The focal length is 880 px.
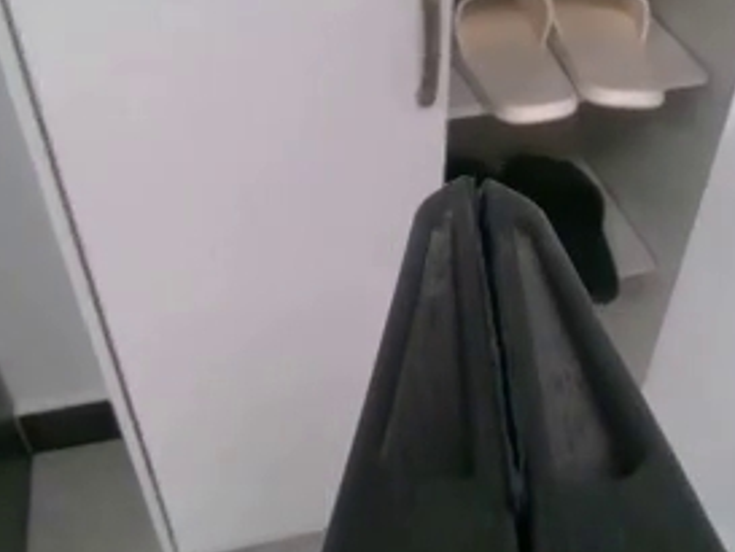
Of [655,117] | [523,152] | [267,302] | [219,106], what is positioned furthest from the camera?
[523,152]

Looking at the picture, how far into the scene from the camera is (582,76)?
739 mm

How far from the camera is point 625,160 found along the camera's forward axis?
3.165 ft

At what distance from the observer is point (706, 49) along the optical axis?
0.76 meters

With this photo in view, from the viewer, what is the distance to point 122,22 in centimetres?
52.5

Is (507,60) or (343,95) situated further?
(507,60)

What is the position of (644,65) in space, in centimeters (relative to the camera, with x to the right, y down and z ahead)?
(24.1, -18.4, 76.1)

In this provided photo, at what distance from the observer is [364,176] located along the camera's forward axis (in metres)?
0.65

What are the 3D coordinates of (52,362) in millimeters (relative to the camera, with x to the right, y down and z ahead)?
(-406, 110, 1158)

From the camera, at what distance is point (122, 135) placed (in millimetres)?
577

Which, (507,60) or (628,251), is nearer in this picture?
(507,60)

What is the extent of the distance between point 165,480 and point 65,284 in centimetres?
33.0

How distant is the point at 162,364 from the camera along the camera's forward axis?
2.416ft

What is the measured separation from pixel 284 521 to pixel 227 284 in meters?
0.37

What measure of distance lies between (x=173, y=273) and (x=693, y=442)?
2.003 feet

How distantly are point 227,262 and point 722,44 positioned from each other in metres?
0.45

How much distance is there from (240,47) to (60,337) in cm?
68.6

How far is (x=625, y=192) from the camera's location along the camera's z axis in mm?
975

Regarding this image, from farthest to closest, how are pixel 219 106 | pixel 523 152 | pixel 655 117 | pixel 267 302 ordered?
pixel 523 152
pixel 655 117
pixel 267 302
pixel 219 106

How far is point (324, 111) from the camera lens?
1.985 ft

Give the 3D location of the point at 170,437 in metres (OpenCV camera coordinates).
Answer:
(-0.177, 0.144, 0.805)

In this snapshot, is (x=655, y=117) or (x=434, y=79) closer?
(x=434, y=79)

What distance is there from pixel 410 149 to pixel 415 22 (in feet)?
0.34
